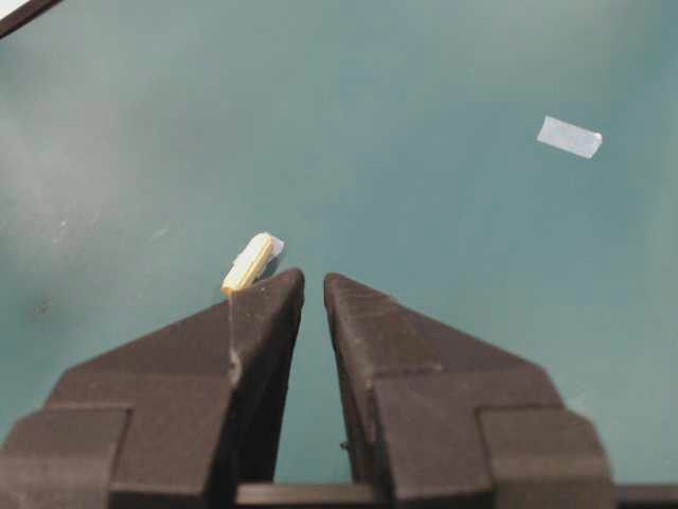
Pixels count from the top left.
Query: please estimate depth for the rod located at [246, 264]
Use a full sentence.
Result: The distance between the lens and the rod located at [246, 264] is 9.1 in.
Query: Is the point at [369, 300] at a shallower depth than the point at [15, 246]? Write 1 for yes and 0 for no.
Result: 1
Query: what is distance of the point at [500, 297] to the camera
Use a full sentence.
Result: Along the camera's viewing axis, the point at [500, 297] is 10.0 in out.
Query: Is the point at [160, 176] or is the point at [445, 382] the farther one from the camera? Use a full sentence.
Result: Out of the point at [160, 176] and the point at [445, 382], the one further from the camera is the point at [160, 176].
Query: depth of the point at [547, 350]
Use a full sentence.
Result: From the lens, the point at [547, 350] is about 9.6 in away.
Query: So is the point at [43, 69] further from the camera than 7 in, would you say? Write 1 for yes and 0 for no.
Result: 1
